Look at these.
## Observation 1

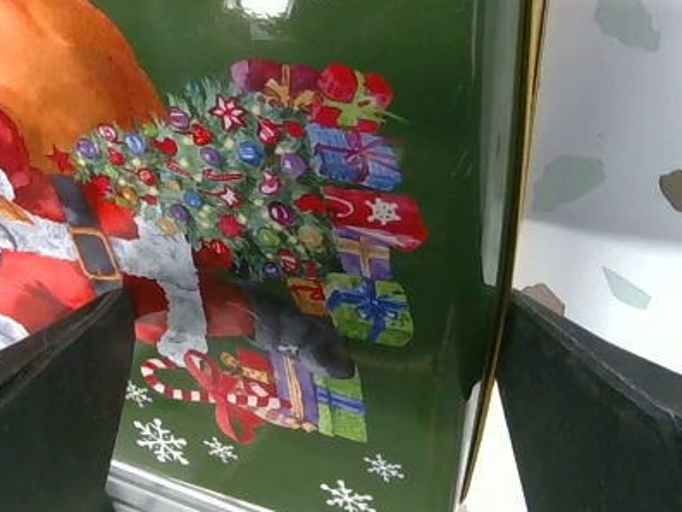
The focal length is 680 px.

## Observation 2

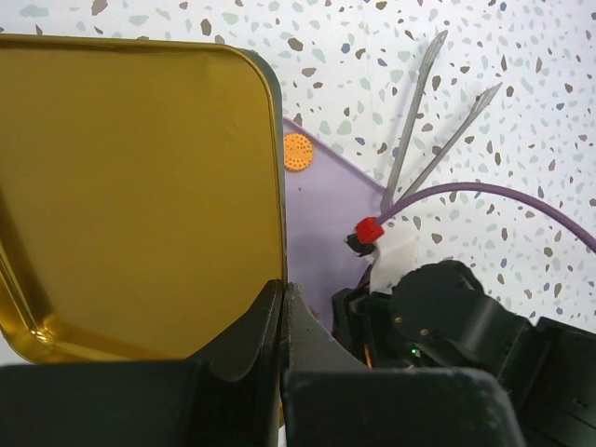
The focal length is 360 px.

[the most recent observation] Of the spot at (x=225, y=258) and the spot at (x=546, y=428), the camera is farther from the spot at (x=546, y=428).
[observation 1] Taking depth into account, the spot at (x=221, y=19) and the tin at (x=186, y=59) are 1 cm apart.
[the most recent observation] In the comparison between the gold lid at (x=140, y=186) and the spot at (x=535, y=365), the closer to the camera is the gold lid at (x=140, y=186).
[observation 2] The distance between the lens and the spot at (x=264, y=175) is 15 cm.
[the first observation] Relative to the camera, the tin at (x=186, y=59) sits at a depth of 10 cm.
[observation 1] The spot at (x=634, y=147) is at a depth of 15 cm.
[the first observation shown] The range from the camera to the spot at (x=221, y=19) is 9 cm.
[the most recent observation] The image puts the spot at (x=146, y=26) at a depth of 41 cm.
